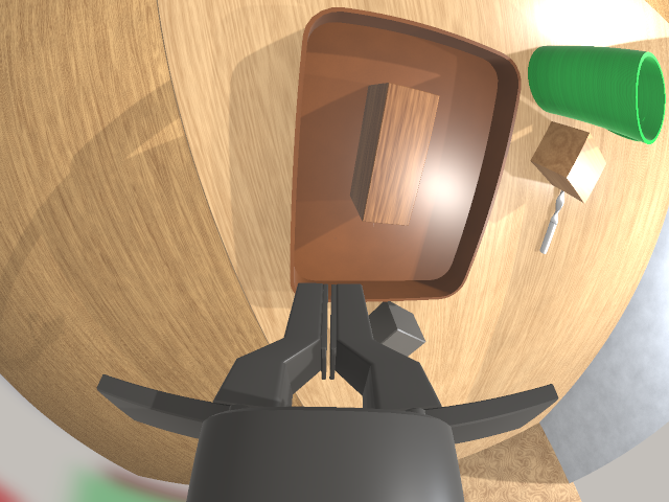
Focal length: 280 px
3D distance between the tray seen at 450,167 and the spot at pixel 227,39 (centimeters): 19.7
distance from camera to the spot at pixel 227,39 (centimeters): 14.3
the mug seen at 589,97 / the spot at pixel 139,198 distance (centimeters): 108.6
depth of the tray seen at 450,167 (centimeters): 20.9
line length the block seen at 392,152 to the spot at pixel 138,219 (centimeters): 99.6
